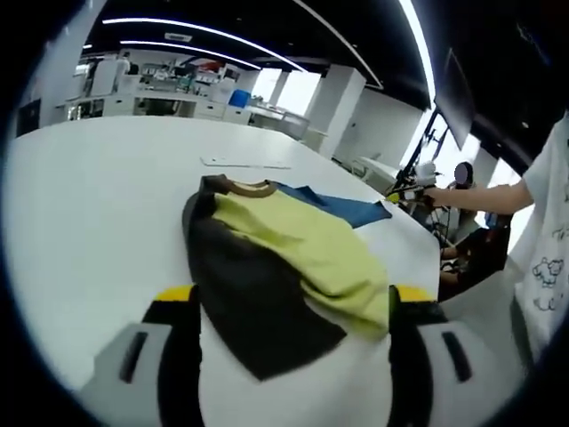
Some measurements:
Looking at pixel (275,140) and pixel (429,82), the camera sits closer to pixel (275,140).
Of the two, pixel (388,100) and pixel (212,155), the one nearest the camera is pixel (212,155).
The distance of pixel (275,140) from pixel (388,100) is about 504 cm.
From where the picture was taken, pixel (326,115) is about 417 cm away.
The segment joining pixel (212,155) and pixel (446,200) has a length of 71 cm.
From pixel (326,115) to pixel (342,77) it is 112 cm.
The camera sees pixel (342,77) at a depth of 370 cm.
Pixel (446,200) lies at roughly 43 cm from the camera.
